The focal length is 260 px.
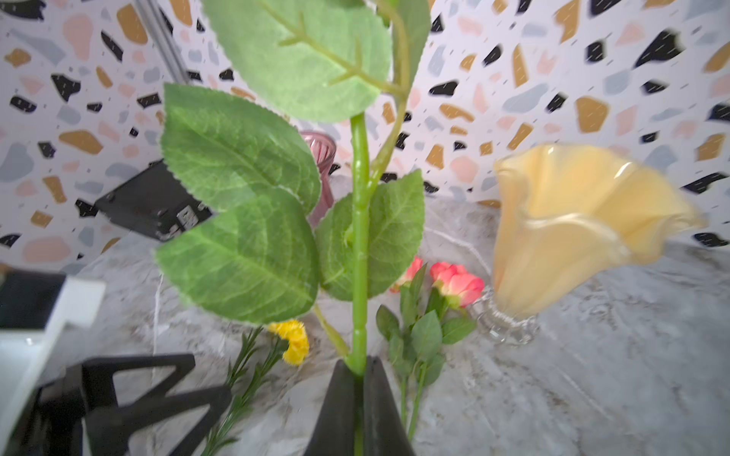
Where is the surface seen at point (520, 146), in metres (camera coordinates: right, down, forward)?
(0.304, -0.141, 0.482)

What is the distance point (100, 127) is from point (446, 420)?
795mm

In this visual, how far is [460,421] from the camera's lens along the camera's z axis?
0.302m

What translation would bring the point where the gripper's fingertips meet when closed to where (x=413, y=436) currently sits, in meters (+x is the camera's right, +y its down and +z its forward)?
(0.061, 0.175, 0.200)

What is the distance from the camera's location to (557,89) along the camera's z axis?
1.346 feet

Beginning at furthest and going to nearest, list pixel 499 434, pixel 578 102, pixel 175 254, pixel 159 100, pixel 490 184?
pixel 159 100 > pixel 490 184 > pixel 578 102 > pixel 499 434 > pixel 175 254

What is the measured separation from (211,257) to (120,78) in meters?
0.739

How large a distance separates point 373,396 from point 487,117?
51.7 cm

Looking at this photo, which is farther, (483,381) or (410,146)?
(410,146)

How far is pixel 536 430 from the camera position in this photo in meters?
0.292

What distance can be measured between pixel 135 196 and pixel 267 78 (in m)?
0.650

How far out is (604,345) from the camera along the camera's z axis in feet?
1.143

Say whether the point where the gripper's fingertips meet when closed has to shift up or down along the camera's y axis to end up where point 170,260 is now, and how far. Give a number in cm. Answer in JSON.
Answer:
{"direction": "up", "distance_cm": 4.3}

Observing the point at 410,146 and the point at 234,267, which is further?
the point at 410,146

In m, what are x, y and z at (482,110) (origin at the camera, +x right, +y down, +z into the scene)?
(0.225, -0.198, 0.468)

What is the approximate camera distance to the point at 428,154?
1.831 ft

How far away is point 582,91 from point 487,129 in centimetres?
13.8

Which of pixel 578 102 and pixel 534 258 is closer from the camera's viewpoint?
pixel 534 258

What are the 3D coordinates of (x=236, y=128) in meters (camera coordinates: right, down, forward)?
(-0.038, -0.028, 0.079)

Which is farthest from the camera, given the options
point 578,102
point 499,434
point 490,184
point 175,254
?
point 490,184

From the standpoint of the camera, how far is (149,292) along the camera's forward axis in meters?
0.450

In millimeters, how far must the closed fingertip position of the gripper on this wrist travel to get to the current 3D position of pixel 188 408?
147

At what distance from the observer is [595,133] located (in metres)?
0.426

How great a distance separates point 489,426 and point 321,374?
211 mm

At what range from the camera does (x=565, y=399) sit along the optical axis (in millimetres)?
310

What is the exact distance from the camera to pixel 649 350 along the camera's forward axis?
1.117 ft

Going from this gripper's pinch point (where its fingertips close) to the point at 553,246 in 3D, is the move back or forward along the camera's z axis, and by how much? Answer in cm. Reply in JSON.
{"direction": "forward", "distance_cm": 12.7}
